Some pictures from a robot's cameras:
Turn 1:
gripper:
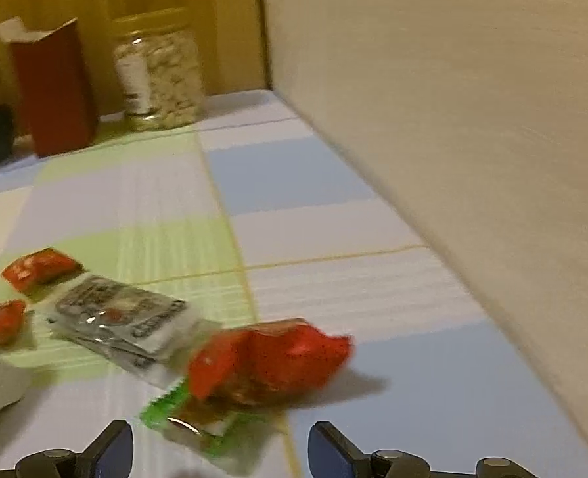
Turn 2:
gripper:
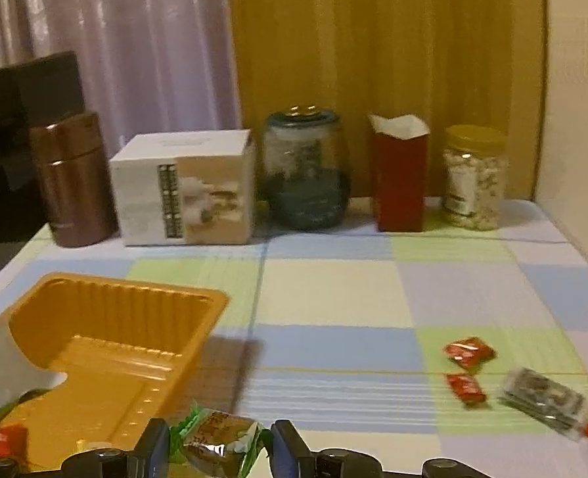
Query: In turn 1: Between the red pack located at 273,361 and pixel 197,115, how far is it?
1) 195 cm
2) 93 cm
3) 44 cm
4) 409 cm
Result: 3
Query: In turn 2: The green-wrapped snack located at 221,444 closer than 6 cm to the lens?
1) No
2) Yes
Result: 1
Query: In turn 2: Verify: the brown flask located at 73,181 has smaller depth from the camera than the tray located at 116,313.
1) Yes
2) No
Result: 2
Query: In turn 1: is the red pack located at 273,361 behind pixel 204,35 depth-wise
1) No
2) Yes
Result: 1
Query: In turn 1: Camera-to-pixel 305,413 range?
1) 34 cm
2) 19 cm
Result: 2
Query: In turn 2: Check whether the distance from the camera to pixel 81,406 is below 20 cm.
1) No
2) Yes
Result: 1
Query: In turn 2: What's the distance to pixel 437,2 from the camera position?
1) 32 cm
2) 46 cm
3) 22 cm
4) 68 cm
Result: 4
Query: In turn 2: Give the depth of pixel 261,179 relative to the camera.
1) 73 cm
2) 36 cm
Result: 1
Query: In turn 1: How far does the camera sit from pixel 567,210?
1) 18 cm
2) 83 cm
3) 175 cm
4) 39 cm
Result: 1
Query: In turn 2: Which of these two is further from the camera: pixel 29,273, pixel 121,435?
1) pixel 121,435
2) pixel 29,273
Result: 2
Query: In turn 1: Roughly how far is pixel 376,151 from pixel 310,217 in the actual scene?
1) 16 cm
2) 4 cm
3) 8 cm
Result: 3
